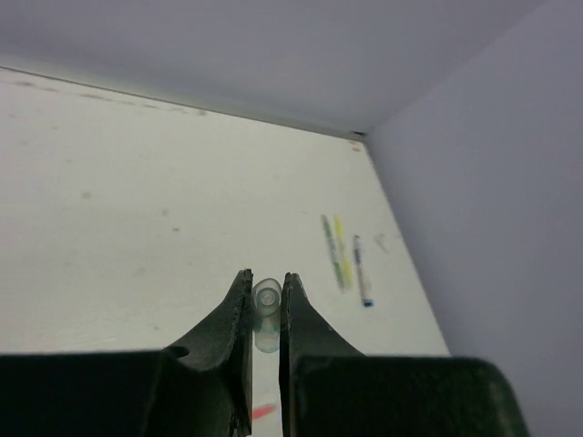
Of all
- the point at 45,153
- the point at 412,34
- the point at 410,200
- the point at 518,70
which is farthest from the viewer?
the point at 410,200

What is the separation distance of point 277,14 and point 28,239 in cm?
41.2

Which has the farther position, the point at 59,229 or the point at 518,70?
the point at 518,70

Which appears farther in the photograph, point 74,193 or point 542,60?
point 542,60

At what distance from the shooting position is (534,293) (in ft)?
2.196

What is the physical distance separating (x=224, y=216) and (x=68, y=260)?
20.5cm

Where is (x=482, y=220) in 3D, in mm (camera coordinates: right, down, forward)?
(385, -1, 733)

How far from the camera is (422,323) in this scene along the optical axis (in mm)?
719

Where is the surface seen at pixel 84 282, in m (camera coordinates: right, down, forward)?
(-0.219, 0.063, 0.363)

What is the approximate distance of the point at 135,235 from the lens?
41.7 cm

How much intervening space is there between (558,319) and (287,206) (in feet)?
1.766

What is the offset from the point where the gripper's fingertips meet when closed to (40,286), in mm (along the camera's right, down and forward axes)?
(-239, 38, 189)

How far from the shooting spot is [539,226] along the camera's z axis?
0.660m

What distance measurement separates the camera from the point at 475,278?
2.450ft

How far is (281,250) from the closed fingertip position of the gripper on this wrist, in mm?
408

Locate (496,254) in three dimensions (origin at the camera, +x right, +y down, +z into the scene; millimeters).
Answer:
(405, 67, 715)

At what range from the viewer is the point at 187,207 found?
1.574ft

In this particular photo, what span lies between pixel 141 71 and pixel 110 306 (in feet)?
1.100

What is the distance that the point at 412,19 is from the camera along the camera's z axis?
577mm

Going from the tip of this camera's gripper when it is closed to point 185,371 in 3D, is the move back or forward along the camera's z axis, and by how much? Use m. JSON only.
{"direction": "back", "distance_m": 0.108}

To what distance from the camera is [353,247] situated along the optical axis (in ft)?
2.217

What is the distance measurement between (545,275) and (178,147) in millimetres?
683

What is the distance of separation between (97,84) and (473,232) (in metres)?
0.728

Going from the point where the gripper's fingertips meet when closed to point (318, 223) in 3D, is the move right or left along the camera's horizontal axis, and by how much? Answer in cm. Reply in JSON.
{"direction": "right", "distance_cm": 4.6}

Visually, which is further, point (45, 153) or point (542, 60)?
point (542, 60)

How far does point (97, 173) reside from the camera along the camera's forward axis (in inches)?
16.48

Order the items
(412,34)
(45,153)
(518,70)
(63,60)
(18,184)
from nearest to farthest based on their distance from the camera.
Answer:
(18,184), (45,153), (63,60), (412,34), (518,70)
